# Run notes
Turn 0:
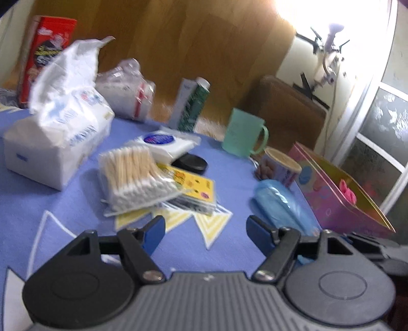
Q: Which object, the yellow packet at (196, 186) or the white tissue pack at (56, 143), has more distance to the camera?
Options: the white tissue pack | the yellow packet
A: the yellow packet
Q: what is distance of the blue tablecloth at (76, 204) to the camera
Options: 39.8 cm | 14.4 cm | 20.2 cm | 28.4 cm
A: 14.4 cm
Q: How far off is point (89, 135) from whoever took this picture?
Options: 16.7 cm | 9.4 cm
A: 16.7 cm
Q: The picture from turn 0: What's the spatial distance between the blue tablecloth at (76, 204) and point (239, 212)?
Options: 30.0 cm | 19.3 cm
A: 19.3 cm
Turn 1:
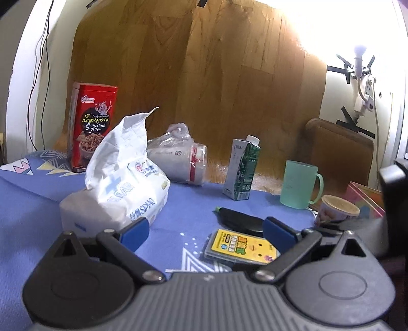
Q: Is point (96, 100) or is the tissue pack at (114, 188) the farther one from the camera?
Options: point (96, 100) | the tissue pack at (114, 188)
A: point (96, 100)
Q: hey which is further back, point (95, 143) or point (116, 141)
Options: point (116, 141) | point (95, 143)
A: point (95, 143)
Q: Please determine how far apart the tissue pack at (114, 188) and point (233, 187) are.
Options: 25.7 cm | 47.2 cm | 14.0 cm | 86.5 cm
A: 25.7 cm
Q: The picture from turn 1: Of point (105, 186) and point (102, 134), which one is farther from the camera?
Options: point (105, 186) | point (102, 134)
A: point (102, 134)
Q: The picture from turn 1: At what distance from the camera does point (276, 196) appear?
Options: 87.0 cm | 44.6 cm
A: 44.6 cm
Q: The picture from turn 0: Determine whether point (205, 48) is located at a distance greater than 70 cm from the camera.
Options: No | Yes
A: No
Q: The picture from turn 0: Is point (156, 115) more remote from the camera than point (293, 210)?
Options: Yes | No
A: Yes
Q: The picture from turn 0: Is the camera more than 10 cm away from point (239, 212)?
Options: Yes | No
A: Yes
